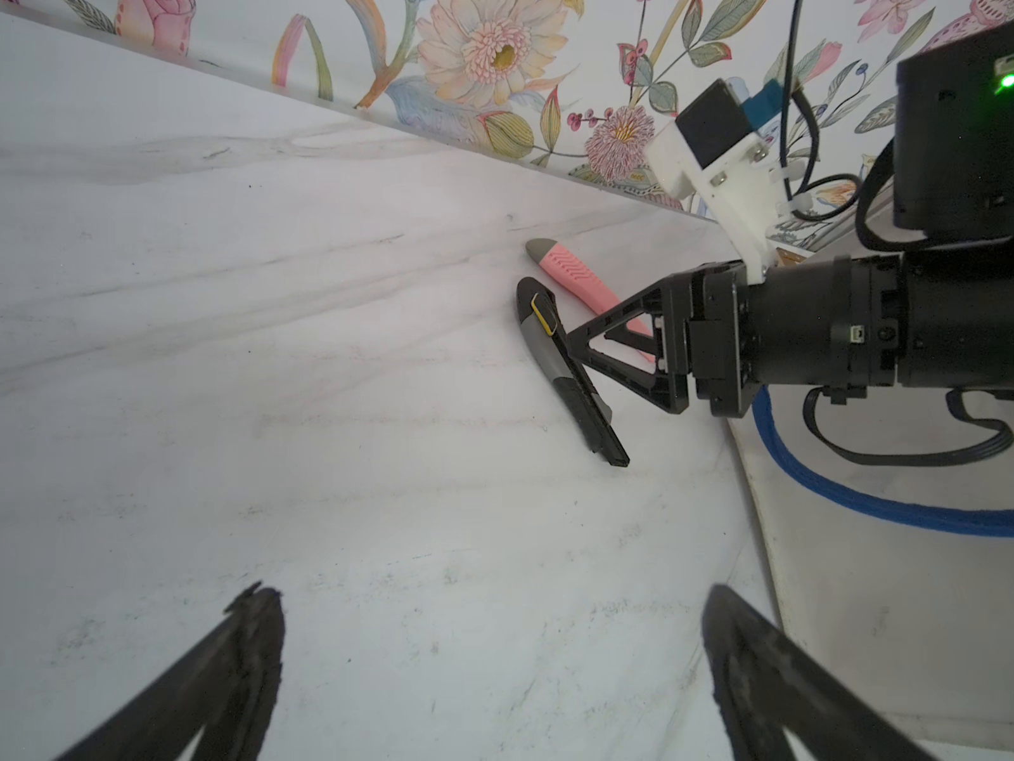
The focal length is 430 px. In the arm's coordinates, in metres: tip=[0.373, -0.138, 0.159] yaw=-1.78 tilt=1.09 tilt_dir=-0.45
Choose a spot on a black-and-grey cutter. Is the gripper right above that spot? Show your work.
Black-and-grey cutter: pixel (542, 328)
Where the gripper would land: (372, 642)
Offset right in the image ≈ 0.094 m
Offset up in the image ≈ 0.194 m
Image right, in the arm's axes = (cos(yaw), sin(yaw)) = (cos(-1.78), sin(-1.78)) = (-0.208, -0.978)
Image up, in the arm's axes = (-sin(yaw), cos(yaw)) = (0.978, -0.208)
Move = offset right × image right + offset up × image up = 0.094 × (-0.208, -0.978) + 0.194 × (0.978, -0.208) = (0.170, -0.132) m
New position = tip + move = (0.373, -0.138) + (0.170, -0.132) = (0.543, -0.270) m
Distance to move = √(0.170² + (-0.132)²) = 0.215 m
Lined up (within 0.02 m)? 0.215 ≥ 0.02, so no
